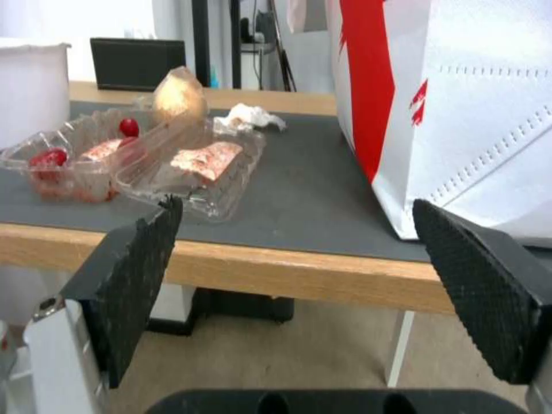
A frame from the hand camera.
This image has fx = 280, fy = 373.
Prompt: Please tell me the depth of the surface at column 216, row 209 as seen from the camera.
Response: Roughly 24.7 cm

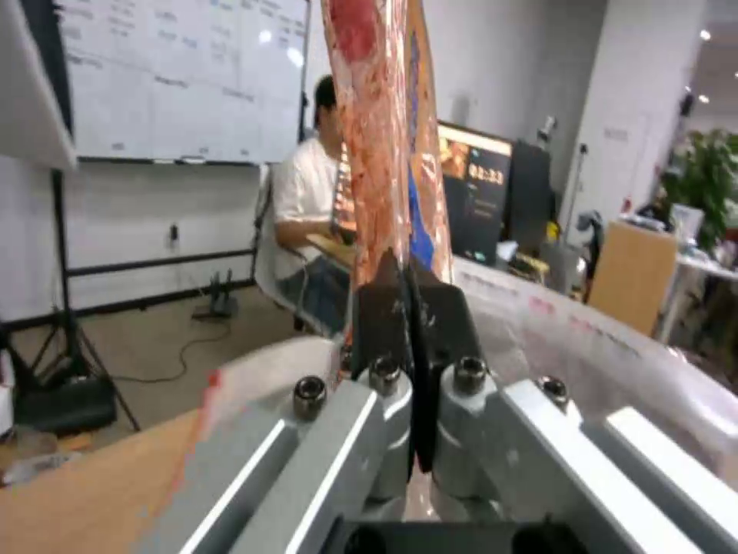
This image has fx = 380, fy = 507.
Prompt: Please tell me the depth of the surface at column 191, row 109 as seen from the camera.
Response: Roughly 250.4 cm

